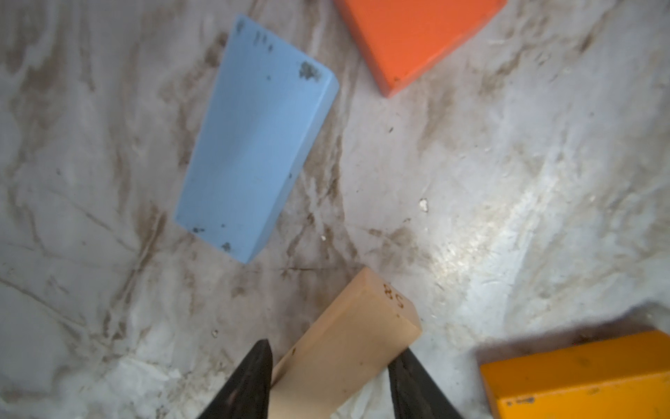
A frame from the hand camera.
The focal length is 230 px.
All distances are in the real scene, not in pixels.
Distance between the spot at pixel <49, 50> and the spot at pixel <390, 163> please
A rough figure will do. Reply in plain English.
Just about 13 centimetres.
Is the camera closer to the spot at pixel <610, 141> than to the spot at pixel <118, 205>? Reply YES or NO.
YES
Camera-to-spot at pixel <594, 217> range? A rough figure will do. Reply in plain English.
Around 7 centimetres.
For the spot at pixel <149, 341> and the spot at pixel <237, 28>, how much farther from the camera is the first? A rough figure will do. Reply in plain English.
Just about 6 centimetres.
